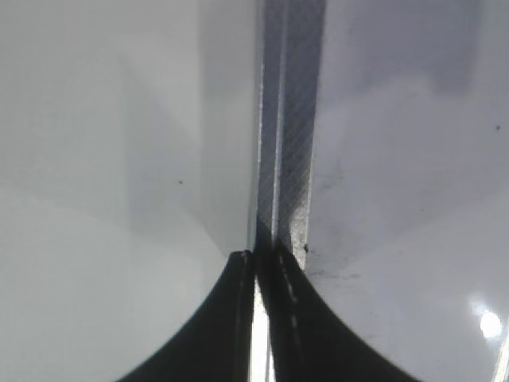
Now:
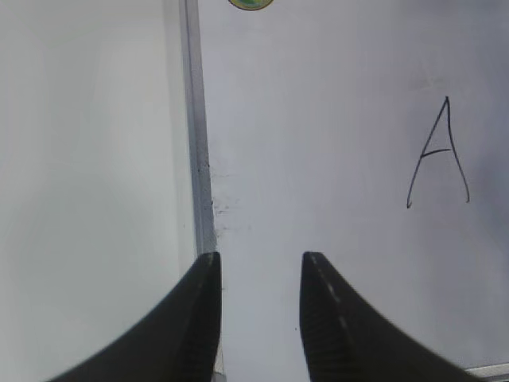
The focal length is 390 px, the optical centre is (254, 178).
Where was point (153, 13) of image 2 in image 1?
out of view
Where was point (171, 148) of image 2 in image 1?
[201, 170]
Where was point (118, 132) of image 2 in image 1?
[32, 104]
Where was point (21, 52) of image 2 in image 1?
out of view
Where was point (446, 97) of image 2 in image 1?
out of view
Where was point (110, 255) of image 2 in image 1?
out of view
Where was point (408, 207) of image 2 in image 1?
out of view
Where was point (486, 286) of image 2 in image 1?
out of view
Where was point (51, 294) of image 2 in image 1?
out of view
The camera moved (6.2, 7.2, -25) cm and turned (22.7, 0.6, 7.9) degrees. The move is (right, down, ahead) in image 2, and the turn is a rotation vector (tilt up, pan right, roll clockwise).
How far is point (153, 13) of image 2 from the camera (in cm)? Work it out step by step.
In image 1: out of view, so can't triangulate
Estimated depth ≈ 36.5 cm
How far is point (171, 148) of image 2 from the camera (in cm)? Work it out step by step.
In image 1: (201, 170)
Lens distortion: small
Corrected for the turn = (201, 170) rotated by (-22.7, -0.6, -7.9) degrees = (203, 340)
Shift in y = 340 − 148 = 192 px
Pixels from centre = 340 − 178 = 162 px
Depth = (focal length × move down − pixels from centre × move ahead) / shift = (390 × 7.2 − 162 × (-25)) / 192 = (2808 − (-4050)) / 192 = 6858 / 192 = 35.7 cm
